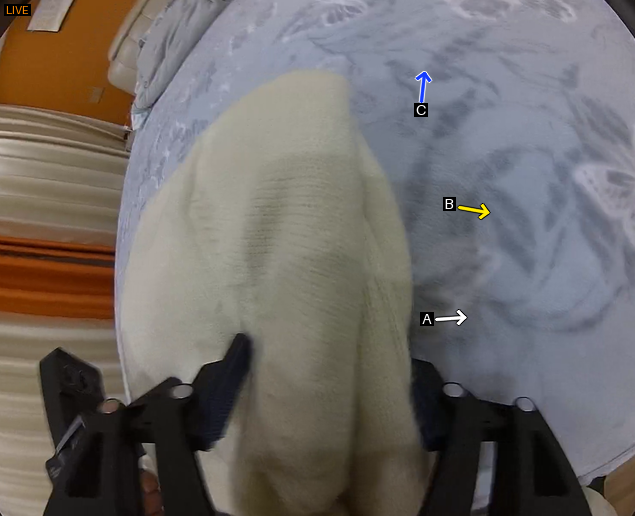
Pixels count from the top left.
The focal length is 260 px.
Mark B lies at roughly nine centimetres from the camera.
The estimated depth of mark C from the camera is twelve centimetres.
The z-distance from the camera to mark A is nine centimetres.
